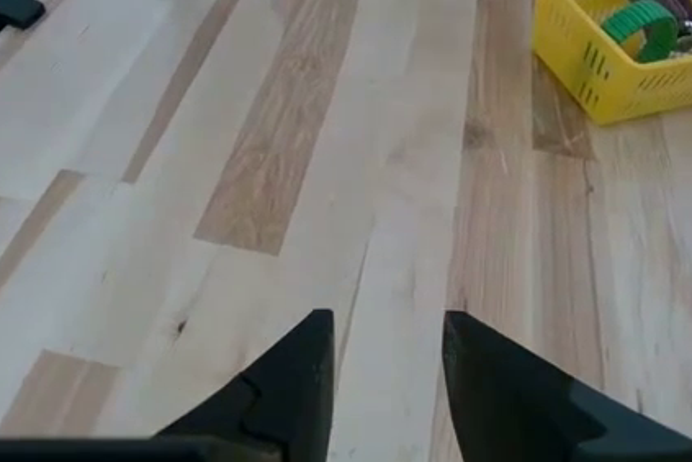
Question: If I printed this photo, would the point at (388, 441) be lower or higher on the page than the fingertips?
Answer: Lower

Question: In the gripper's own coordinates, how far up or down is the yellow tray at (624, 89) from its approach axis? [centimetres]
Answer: 3cm up

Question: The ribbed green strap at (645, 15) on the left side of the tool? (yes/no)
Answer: No

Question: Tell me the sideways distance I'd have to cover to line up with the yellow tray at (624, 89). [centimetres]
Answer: 16cm right

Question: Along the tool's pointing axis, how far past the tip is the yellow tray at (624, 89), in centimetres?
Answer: 23cm

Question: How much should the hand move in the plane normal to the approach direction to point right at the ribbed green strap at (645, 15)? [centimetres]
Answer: 17cm right, 7cm up

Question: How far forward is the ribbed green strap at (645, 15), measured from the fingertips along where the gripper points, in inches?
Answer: 9in

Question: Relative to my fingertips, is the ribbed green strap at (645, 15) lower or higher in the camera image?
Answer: Higher

